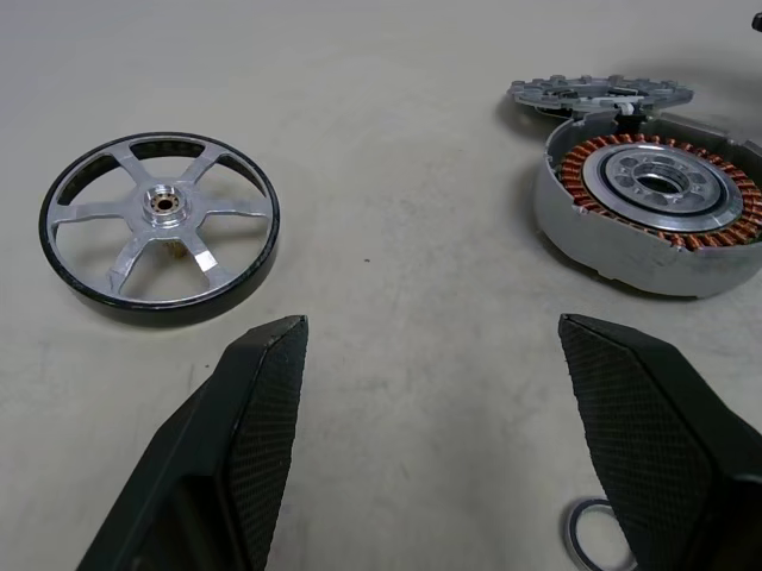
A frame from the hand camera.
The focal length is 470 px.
Keeping the shiny spoked rotor visible while masking the lid, from which side of the image should a card slide in: left or right?

Right.

To push the shiny spoked rotor closer to the lid, which way in the camera image should the gripper shove it, right or left?

Right.

